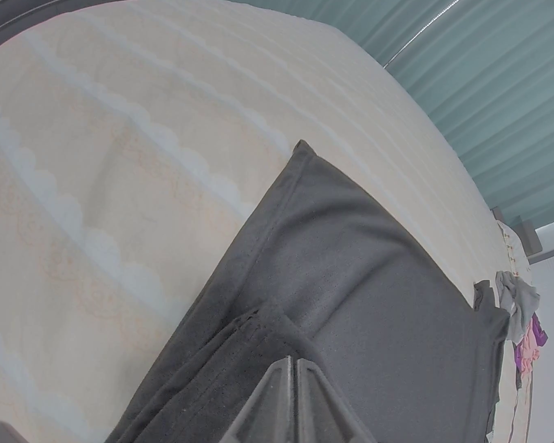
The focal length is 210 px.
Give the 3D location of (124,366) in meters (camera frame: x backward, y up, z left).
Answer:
(-0.073, -0.064, 0.074)

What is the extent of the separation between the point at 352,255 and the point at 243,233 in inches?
3.51

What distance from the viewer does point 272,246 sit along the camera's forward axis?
134 millimetres

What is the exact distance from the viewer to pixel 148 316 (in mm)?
89

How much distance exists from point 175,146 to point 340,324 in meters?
0.167

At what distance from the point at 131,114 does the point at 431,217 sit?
1.296 ft

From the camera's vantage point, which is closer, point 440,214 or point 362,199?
point 362,199

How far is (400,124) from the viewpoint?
0.442m

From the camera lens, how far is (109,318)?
80 mm

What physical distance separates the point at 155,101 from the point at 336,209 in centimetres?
17.2

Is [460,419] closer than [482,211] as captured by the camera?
Yes

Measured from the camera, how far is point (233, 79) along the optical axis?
20.7 centimetres

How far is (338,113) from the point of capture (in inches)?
11.08

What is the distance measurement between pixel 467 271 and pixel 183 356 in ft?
1.531

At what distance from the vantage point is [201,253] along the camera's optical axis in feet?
0.383

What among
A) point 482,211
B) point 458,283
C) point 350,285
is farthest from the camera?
point 482,211

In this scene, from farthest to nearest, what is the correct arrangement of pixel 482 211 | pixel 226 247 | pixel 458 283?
pixel 482 211
pixel 458 283
pixel 226 247

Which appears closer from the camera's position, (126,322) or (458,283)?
(126,322)

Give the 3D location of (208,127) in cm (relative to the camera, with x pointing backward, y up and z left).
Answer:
(-15.9, 7.4, 5.3)

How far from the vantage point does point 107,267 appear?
0.295ft

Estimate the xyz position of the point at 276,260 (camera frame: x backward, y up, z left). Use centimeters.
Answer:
(-13.1, -2.4, 0.1)

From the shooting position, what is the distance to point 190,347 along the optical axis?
0.090 m

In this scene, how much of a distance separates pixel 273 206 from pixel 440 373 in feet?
0.832
